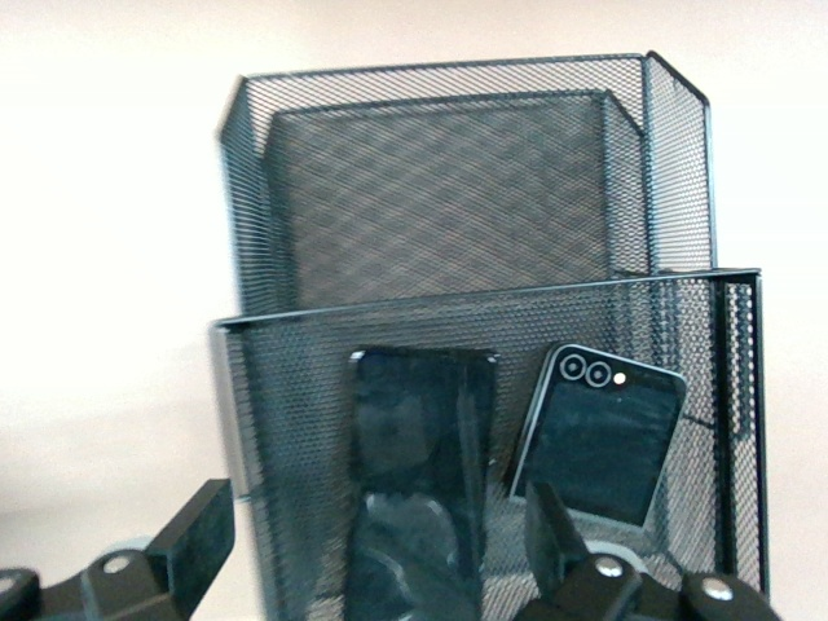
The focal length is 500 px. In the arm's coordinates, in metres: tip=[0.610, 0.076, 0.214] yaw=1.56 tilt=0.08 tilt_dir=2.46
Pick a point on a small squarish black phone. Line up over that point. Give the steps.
Small squarish black phone: pixel (603, 434)
Spot straight below the gripper: (385, 426)
Offset right in the image: about 0.105 m
Offset up in the image: about -0.005 m
Image right, in the arm's axes = (cos(yaw), sin(yaw)) = (cos(1.56), sin(1.56)) = (0.011, 1.000)
Image up, in the arm's axes = (-sin(yaw), cos(yaw)) = (-1.000, 0.011)
Move = offset right * image right + offset up * image up = 0.105 * (0.011, 1.000) + (-0.005) * (-1.000, 0.011) = (0.006, 0.105) m
New position = tip + move = (0.610, 0.076) + (0.006, 0.105) = (0.616, 0.181) m
Distance to move = sqrt(0.006^2 + 0.105^2) = 0.105 m
Lined up to begin with (within 0.02 m)? 0.105 >= 0.02, so no
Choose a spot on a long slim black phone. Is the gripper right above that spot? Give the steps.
Long slim black phone: pixel (421, 453)
Spot straight below the gripper: (385, 426)
Offset right in the image: about 0.017 m
Offset up in the image: about -0.014 m
Image right, in the arm's axes = (cos(yaw), sin(yaw)) = (cos(1.56), sin(1.56)) = (0.011, 1.000)
Image up, in the arm's axes = (-sin(yaw), cos(yaw)) = (-1.000, 0.011)
Move = offset right * image right + offset up * image up = 0.017 * (0.011, 1.000) + (-0.014) * (-1.000, 0.011) = (0.014, 0.017) m
New position = tip + move = (0.610, 0.076) + (0.014, 0.017) = (0.624, 0.093) m
Distance to move = sqrt(0.014^2 + 0.017^2) = 0.022 m
Lined up (within 0.02 m)? 0.022 >= 0.02, so no
